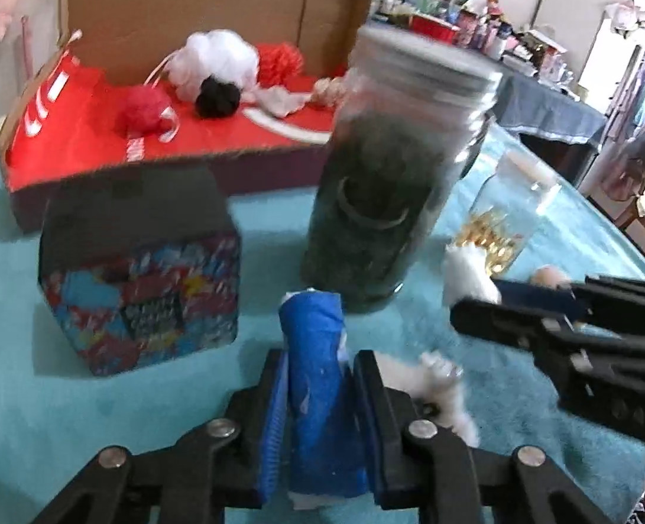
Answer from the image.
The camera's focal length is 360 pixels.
### How far does the camera sit from the blue rolled cloth seen at 320,391, in mm? No need to be exact. Spell it out.
One hundred thirteen millimetres

### Estimate depth: the patterned box seen at 142,296. Report lengths in mm. No need to be exact. Spell it out.
One hundred ten millimetres

### Quick one: depth of the fluffy white toy seen at 438,385, in mm? No need to be exact. Spell it out.
One hundred forty-three millimetres

### What's the depth to the surface at 291,62, in mm? No need to be exact. Spell it out.
Three hundred fifty millimetres

### Depth check: which is nearer the camera, the surface at 441,177 or the surface at 282,239?
The surface at 441,177

### What distance is there between the patterned box seen at 142,296 and the surface at 57,317, in mm? No need to be exact. Spell it out.
Thirty-two millimetres

### dist the blue rolled cloth seen at 320,391 to the fluffy white toy seen at 438,385, in mm? No need to be exact. Spell it out.
Sixty millimetres

### Can you measure the surface at 558,19 to the surface at 282,239, in mm? No need to be exact. Spell it out.
Two thousand one hundred five millimetres

